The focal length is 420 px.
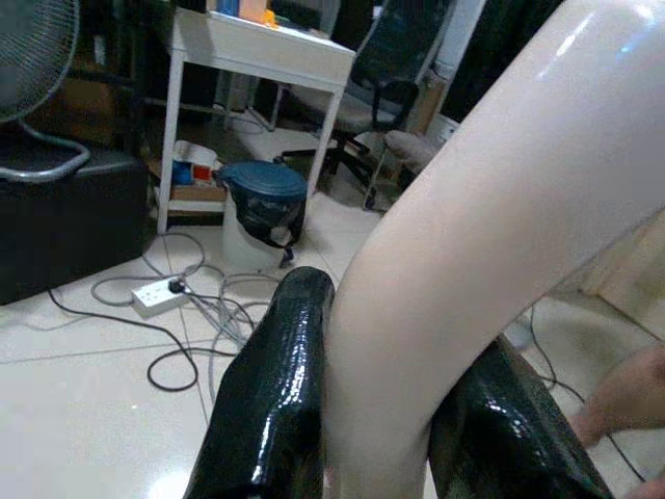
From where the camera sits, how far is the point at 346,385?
0.219ft

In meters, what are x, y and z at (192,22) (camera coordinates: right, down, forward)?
(-0.341, -0.542, 1.022)

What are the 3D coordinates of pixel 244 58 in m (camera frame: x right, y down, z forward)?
(-0.234, -0.496, 1.119)

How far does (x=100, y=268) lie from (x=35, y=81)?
0.474 metres

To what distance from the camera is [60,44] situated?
0.764m

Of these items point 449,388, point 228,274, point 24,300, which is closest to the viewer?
point 449,388

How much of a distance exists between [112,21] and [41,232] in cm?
56.0

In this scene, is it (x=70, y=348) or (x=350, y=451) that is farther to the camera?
(x=70, y=348)

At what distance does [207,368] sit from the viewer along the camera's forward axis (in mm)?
939

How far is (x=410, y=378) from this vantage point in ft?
0.203

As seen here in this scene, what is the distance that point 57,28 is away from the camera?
29.71 inches

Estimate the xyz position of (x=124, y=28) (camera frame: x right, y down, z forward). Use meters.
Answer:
(-0.537, -0.556, 1.080)

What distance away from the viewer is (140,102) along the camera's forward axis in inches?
43.15

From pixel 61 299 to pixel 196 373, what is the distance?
0.367 metres

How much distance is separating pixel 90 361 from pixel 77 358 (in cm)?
2.7

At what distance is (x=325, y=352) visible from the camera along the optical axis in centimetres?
7.0

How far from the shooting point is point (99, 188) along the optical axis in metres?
0.965

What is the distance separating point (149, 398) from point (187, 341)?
16.3 cm

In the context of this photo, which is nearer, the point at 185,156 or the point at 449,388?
the point at 449,388

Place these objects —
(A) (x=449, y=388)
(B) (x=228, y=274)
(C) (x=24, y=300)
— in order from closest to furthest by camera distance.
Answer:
1. (A) (x=449, y=388)
2. (C) (x=24, y=300)
3. (B) (x=228, y=274)

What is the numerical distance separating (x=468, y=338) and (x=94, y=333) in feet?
3.404

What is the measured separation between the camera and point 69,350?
2.864ft

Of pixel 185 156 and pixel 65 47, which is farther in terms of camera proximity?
pixel 185 156
